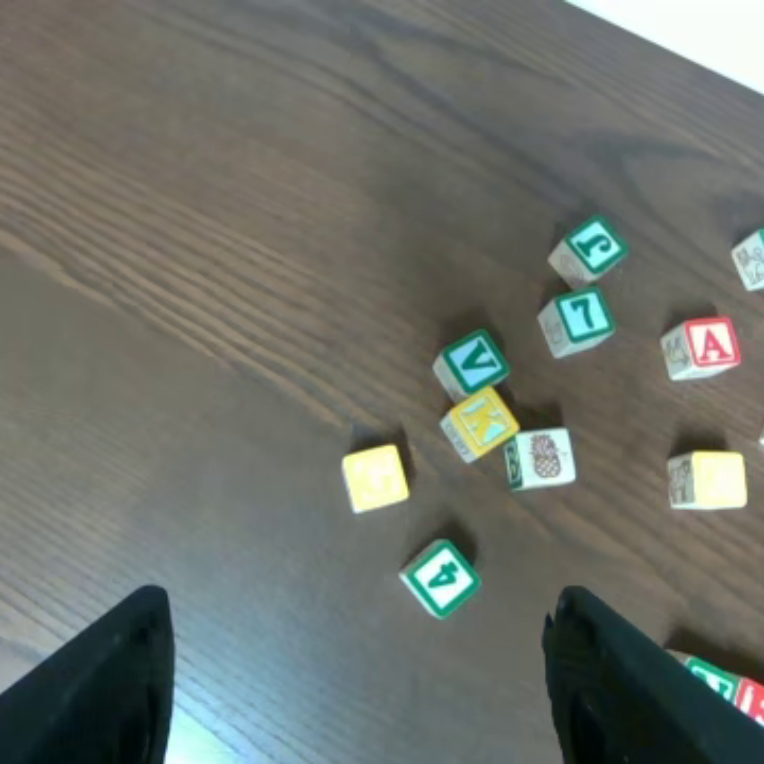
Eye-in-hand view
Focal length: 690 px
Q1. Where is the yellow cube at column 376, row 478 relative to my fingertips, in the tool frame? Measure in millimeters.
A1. 12 millimeters to the right, then 138 millimeters down, then 241 millimeters forward

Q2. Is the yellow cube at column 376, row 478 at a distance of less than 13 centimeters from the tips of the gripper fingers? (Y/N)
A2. N

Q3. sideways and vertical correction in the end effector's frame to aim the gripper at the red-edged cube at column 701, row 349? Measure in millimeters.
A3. 202 millimeters to the right, then 86 millimeters down

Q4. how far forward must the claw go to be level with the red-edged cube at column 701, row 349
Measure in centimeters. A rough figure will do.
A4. 30 centimeters

